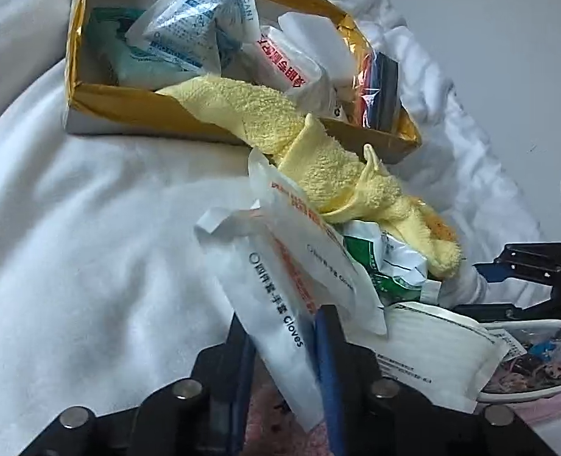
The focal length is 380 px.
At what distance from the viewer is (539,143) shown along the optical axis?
51.53 inches

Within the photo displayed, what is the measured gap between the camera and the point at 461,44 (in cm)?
149.7

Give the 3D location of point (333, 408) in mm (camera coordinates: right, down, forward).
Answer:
(12, 41, 78)

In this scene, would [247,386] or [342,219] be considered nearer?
[247,386]

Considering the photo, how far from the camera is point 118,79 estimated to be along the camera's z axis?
180 millimetres

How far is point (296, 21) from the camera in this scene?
0.943 feet

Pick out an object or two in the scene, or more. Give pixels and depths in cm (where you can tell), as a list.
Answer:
- yellow towel [319, 156]: 19.4 cm
- desiccant bag [197, 16]: 19.3 cm
- gold-lined box [124, 107]: 16.2 cm
- green-and-white packet [386, 260]: 20.4 cm
- clear zip pouch [544, 357]

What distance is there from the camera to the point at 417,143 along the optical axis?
12.57 inches

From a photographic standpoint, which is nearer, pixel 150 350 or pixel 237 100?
pixel 150 350

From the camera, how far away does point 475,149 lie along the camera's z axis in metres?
0.754

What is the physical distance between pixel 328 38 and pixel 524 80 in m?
1.504

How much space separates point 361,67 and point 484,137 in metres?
0.656

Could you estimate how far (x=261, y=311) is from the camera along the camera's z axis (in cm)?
10.6

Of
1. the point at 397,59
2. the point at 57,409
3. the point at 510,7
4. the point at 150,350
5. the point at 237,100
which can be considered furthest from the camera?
the point at 510,7

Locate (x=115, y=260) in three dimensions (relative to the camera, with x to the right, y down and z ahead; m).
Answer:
(-0.057, 0.011, 0.121)

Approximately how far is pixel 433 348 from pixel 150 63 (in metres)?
0.209

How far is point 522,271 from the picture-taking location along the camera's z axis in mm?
299

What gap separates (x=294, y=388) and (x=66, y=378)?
67 millimetres
